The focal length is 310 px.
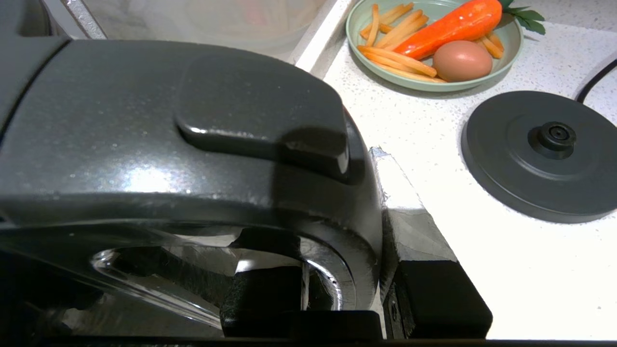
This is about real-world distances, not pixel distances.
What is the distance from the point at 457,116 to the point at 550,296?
0.595ft

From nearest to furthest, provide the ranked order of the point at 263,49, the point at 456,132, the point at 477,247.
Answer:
the point at 477,247
the point at 456,132
the point at 263,49

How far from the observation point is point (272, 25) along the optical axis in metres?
0.399

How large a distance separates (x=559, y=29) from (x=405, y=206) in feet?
1.462

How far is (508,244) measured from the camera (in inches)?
10.09

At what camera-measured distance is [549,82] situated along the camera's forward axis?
1.120 ft

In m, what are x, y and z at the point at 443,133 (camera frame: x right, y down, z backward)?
(0.136, -0.046, -0.316)

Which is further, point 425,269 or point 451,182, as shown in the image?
point 451,182

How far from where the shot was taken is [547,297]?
0.234 m

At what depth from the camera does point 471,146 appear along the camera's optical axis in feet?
0.953

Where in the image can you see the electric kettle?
(193,144)

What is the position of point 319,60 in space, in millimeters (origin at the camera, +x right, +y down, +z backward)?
(10, -125, -331)

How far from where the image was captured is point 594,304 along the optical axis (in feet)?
0.754

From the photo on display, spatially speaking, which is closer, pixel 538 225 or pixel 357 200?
pixel 357 200

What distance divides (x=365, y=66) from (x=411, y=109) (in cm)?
8.0

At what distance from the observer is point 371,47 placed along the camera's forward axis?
356 mm

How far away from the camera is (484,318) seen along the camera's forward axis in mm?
65

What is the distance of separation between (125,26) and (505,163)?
43.3cm
